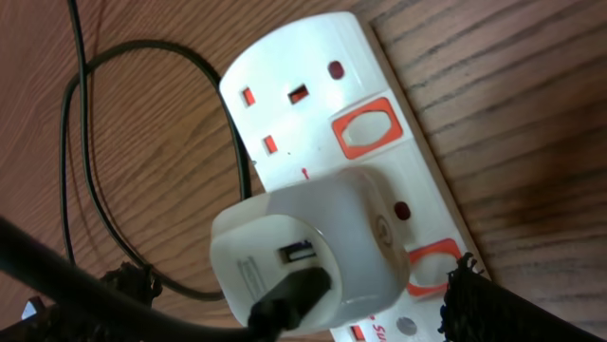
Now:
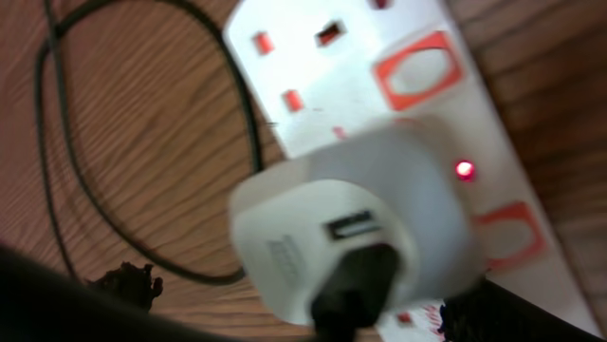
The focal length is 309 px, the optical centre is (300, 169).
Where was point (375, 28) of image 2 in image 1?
[333, 92]
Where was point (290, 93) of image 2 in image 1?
[268, 138]
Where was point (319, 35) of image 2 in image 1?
[290, 94]
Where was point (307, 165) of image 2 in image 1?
[267, 202]
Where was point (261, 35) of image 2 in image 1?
[245, 90]
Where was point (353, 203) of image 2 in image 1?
[297, 234]
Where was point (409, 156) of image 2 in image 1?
[340, 200]
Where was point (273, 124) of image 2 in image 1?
[253, 162]
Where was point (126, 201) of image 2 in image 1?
[132, 218]
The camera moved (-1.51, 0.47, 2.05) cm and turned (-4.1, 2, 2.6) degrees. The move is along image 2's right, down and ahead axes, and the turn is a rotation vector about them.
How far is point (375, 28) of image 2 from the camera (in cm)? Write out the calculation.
In image 1: (333, 92)
Lens distortion: small
With the camera's turn undone = (333, 92) rotated by (4.1, -2, -2.6) degrees = (319, 67)
Disparity in x = 319 - 375 = -56 px
Pixels from centre = 319 - 300 = 19 px
Depth = (focal length * move right - pixels from centre * move ahead) / disparity = (309 * (-1.51) - 19 * 2.05) / (-56) = (-466.59 - 38.95) / (-56) = -505.54 / (-56) = 9.0 cm
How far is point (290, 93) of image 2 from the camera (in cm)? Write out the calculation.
In image 1: (268, 138)
Lens distortion: small
With the camera's turn undone = (268, 138) rotated by (4.1, -2, -2.6) degrees = (255, 117)
Disparity in x = 255 - 290 = -35 px
Pixels from centre = 255 - 300 = -45 px
Depth = (focal length * move right - pixels from centre * move ahead) / disparity = (309 * (-1.51) - (-45) * 2.05) / (-35) = (-466.59 - (-92.25)) / (-35) = -374.34 / (-35) = 10.7 cm
